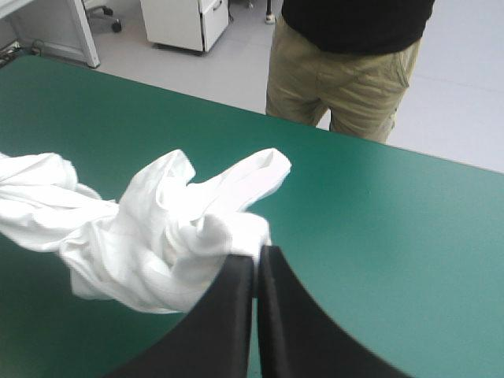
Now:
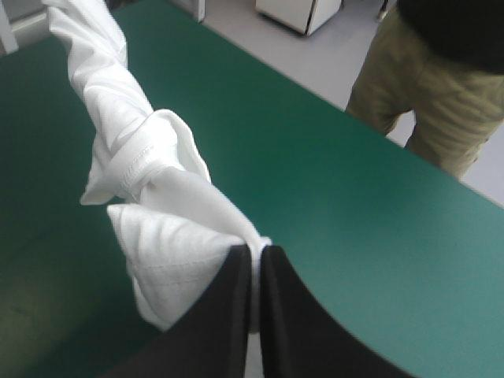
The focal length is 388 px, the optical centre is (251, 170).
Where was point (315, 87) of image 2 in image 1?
[227, 98]
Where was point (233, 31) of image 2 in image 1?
[133, 67]
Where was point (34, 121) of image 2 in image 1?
out of view
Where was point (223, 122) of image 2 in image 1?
[120, 155]
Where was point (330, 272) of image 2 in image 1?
hidden
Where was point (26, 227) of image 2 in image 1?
out of view
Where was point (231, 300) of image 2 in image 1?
on the gripper
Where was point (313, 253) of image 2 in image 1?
hidden
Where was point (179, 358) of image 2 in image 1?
on the gripper
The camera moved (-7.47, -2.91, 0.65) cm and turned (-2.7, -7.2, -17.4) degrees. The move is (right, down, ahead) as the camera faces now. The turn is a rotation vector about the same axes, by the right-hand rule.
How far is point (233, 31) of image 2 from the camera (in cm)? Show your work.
Same point in image 1: (133, 67)
Lens distortion: small
With the camera's turn undone = (133, 67) rotated by (2.7, 7.2, 17.4) degrees = (221, 27)
Shift in x = 221 − 233 = -12 px
Pixels from centre = 221 − 251 = -30 px
Depth = (focal length × move right − pixels from centre × move ahead) ÷ shift = (388 × (-7.47) − (-30) × 0.65) ÷ (-12) = (-2898.36 − (-19.5)) ÷ (-12) = -2878.86 ÷ (-12) = 239.9 cm
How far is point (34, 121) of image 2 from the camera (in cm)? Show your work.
Same point in image 1: out of view, so can't triangulate
Depth ≈ 70.2 cm
